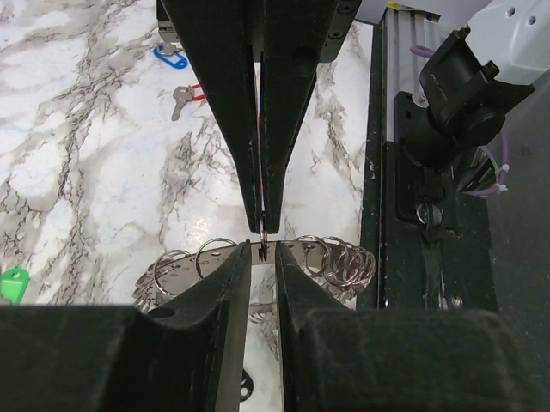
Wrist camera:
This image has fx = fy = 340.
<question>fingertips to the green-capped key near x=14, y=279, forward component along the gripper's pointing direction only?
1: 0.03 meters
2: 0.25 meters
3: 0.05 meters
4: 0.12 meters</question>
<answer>3</answer>
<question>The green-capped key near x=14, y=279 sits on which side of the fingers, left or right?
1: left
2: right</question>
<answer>1</answer>
